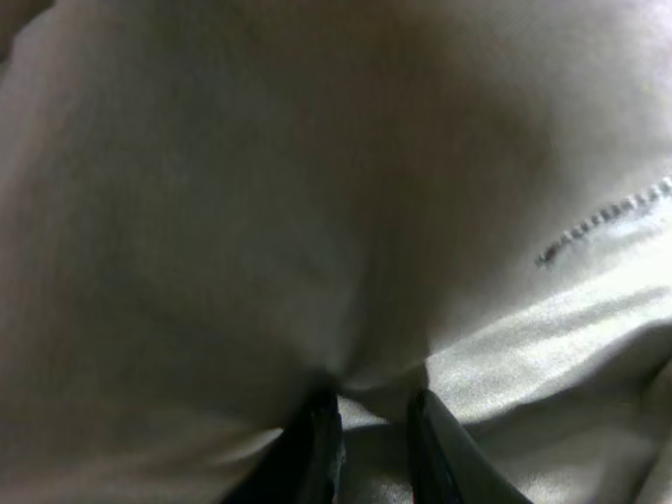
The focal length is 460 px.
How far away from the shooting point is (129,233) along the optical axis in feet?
0.305

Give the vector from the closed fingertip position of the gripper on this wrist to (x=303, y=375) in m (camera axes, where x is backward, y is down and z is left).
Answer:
(-0.012, -0.005, 0.015)

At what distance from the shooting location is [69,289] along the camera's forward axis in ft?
0.301

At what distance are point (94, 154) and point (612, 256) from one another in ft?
0.422

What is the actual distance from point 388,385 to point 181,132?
7.5 cm

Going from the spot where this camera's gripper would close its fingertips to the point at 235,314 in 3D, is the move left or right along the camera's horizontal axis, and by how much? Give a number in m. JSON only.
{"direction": "left", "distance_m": 0.029}

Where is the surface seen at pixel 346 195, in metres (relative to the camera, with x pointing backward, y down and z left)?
(-0.103, -0.013, -0.003)

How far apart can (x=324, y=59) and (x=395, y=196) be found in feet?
0.110

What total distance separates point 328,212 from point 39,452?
0.252 ft

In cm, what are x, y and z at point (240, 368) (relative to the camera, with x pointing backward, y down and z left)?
(-10.3, 2.6, 2.1)

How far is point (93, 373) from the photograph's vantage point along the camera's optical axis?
0.315 feet

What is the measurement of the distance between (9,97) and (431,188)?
0.085 m

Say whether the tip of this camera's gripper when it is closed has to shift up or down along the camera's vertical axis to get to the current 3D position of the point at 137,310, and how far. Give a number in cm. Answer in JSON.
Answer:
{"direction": "up", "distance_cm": 2.2}

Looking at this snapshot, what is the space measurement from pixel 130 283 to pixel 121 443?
0.035m

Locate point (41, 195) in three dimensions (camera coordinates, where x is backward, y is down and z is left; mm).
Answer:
(-88, -10, 54)

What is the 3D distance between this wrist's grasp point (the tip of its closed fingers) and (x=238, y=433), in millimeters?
32

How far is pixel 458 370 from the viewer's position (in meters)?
0.116

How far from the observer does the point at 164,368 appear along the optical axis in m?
0.099

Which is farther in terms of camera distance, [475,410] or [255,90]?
[475,410]

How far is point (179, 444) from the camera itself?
4.07 inches

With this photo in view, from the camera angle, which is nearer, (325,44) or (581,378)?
(325,44)

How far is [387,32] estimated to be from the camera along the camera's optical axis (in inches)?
3.81

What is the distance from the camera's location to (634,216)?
0.119 meters

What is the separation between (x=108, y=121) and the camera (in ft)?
0.291

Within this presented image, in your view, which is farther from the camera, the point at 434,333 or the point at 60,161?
the point at 434,333
